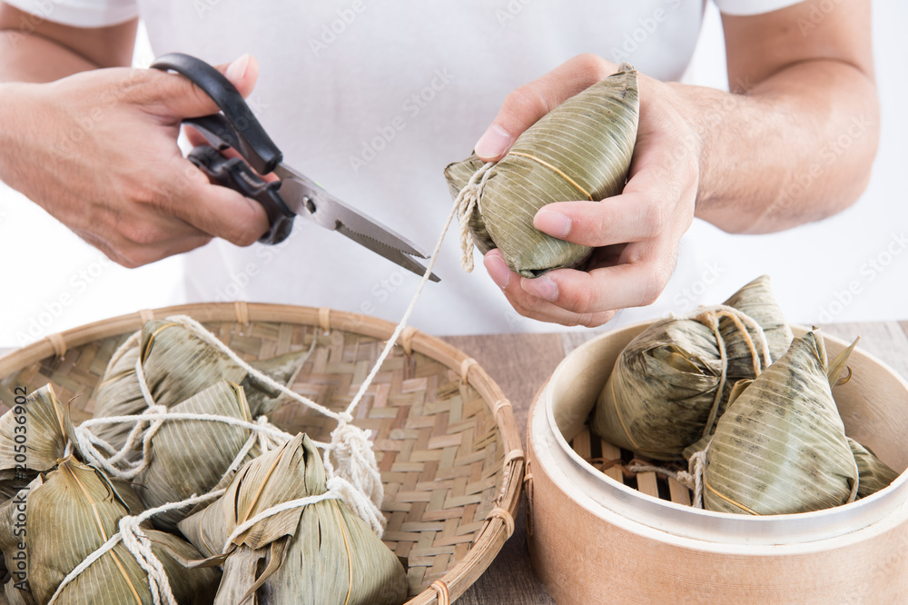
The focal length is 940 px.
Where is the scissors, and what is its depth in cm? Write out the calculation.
Pixel: (271, 162)
Edges: (152, 66), (438, 279)
Span in the image = √((438 − 152)² + (279 − 66)²) = 357 px
Actual span ≈ 20.5 cm
Depth = focal length × actual span / span in the image = 940 × 20.5 / 357 = 54.0 cm
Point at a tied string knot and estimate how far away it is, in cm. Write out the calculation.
Pixel: (356, 472)
Edges: (339, 422), (379, 534)
Span in the image = √((379 − 339)² + (534 − 422)²) = 119 px
Actual span ≈ 5.8 cm
Depth = focal length × actual span / span in the image = 940 × 5.8 / 119 = 45.8 cm
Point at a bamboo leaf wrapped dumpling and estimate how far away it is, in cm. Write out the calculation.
Pixel: (293, 538)
Edges: (215, 501), (406, 592)
Span in the image = √((406 − 215)² + (592 − 501)²) = 212 px
Actual span ≈ 9.2 cm
Depth = focal length × actual span / span in the image = 940 × 9.2 / 212 = 40.8 cm
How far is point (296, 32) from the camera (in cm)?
67.0
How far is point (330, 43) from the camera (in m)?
0.671
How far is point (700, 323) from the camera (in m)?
0.487
